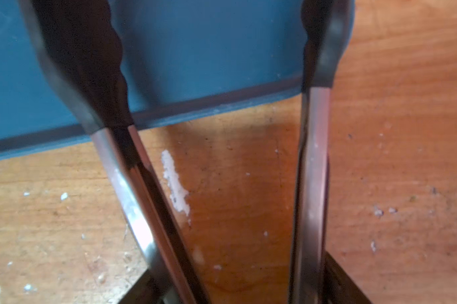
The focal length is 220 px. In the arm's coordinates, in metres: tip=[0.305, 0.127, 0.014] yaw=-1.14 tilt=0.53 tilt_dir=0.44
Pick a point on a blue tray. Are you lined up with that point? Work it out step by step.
Blue tray: at (206, 3)
Spot straight below the gripper: (246, 260)
Error right in the image ≈ -0.018 m
Error up in the image ≈ 0.106 m
Image right, in the arm's axes = (cos(yaw), sin(yaw)) = (cos(-1.14), sin(-1.14)) = (0.418, -0.909)
Image up, in the arm's axes = (-sin(yaw), cos(yaw)) = (0.909, 0.418)
Move = error right × image right + error up × image up = -0.018 × (0.418, -0.909) + 0.106 × (0.909, 0.418) = (0.089, 0.061) m
Target = tip + move = (0.305, 0.127) + (0.089, 0.061) = (0.394, 0.188) m
Distance to move = √(0.089² + 0.061²) = 0.108 m
Lined up (within 0.02 m)? 0.108 ≥ 0.02, so no
